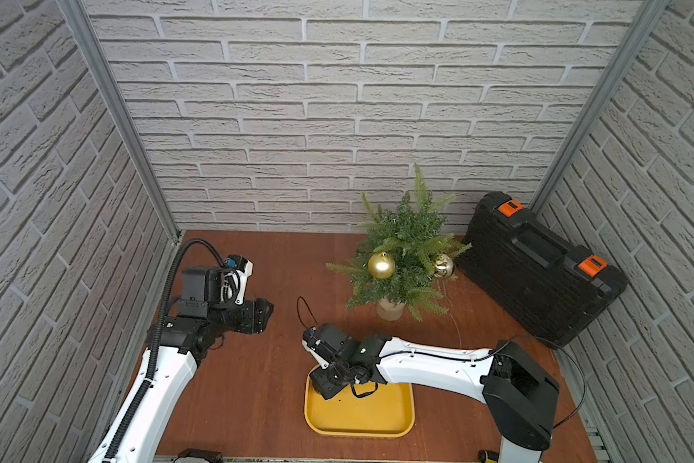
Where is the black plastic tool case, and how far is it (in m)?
(551, 287), 0.863 m
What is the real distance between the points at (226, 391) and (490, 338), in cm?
71.0
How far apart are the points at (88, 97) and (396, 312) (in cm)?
90.9
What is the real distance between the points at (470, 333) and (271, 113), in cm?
79.7
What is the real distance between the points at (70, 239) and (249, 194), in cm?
51.6
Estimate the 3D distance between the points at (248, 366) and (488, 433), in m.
0.597
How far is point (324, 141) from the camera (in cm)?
101.4
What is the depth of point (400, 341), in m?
0.609
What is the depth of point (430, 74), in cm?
87.2
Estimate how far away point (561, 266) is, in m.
0.813
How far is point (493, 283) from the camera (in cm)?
102.3
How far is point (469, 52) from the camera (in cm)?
83.4
